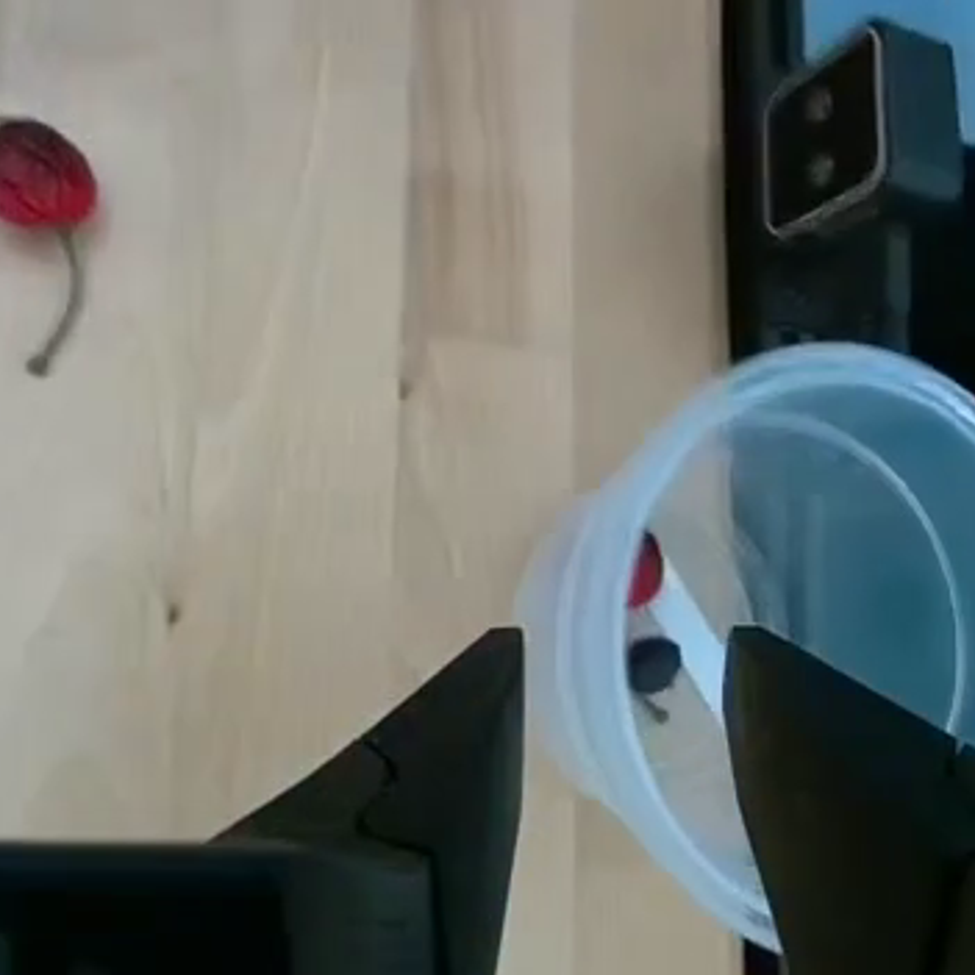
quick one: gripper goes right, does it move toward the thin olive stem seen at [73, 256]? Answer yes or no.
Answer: No
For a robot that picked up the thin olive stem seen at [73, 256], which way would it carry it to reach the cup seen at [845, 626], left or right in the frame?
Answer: Right
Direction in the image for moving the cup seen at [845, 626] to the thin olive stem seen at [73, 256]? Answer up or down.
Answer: Up
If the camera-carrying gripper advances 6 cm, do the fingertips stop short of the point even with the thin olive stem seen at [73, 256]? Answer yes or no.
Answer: Yes
